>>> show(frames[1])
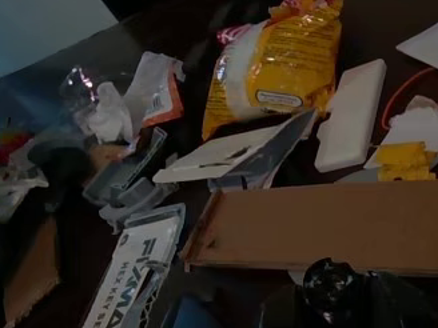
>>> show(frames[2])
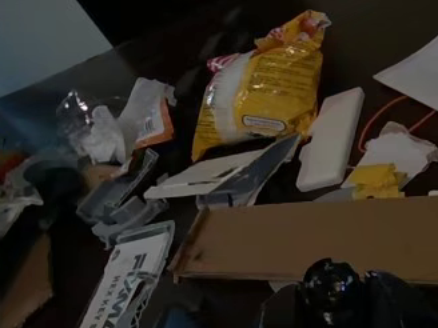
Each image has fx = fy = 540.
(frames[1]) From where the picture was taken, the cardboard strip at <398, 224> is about 20.5 cm away.
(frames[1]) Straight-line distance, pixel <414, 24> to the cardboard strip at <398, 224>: 19.5 cm.
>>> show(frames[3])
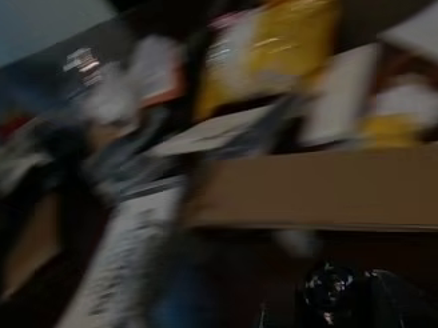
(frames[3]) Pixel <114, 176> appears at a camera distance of 41.5 cm.
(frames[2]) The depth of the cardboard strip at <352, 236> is 23.2 cm.
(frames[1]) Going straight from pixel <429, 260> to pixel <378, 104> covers 14.3 cm.
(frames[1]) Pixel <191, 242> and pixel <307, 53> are 13.5 cm apart.
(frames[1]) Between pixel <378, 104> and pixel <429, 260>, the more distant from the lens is pixel <378, 104>.
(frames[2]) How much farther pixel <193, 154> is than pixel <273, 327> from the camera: 31.4 cm.
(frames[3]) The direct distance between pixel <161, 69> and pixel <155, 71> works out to 0.8 cm.
